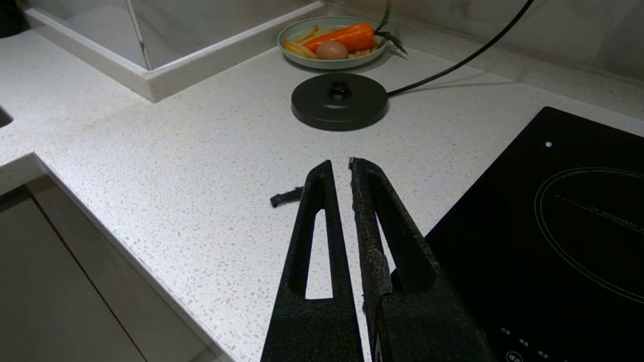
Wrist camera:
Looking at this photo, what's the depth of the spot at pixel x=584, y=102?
Its depth is about 59.1 cm.
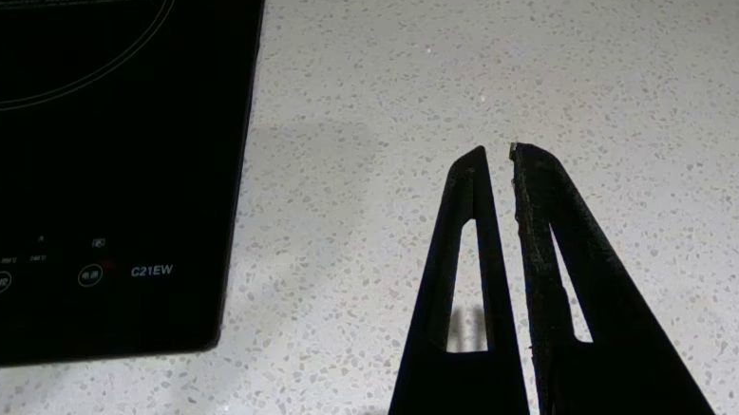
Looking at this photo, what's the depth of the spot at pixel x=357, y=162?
Its depth is about 34.8 cm.
